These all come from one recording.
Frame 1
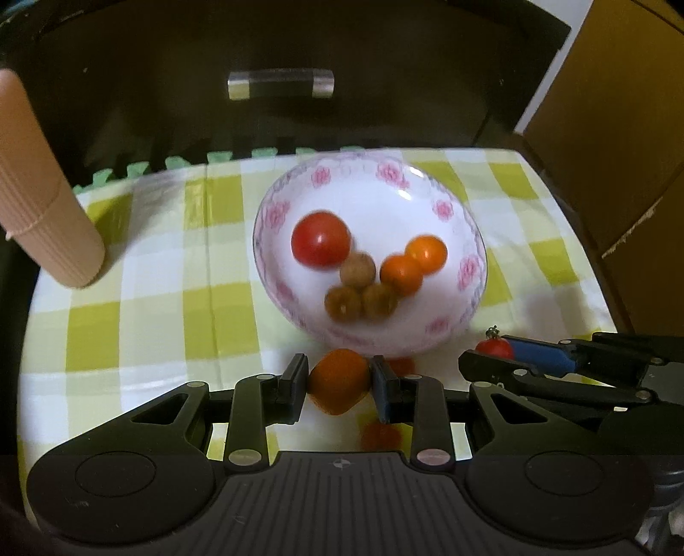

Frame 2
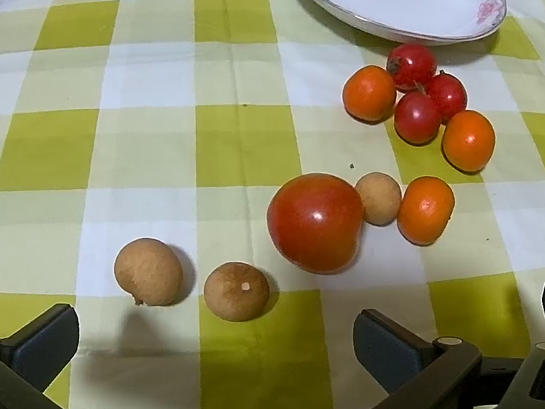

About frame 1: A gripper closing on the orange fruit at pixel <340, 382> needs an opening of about 3.1 cm.
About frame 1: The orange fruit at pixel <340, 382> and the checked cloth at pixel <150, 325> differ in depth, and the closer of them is the orange fruit.
